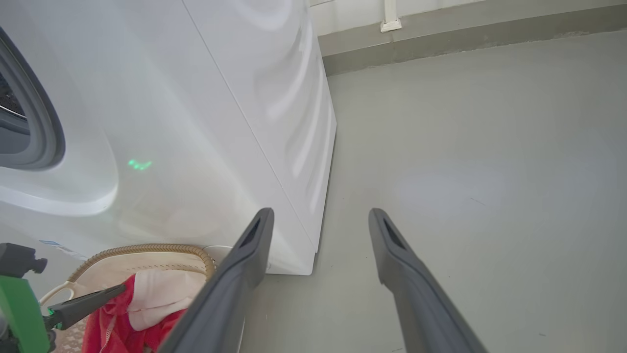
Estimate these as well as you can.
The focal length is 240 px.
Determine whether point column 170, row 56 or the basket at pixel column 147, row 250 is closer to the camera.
Point column 170, row 56.

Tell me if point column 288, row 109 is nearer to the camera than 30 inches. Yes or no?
Yes.

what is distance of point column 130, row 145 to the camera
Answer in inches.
Approx. 8.4 inches.

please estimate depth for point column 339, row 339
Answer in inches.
Approx. 14.6 inches.

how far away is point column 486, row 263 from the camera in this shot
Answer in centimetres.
Approx. 38.3 centimetres.

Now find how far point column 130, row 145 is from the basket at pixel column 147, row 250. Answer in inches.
Approx. 10.1 inches.

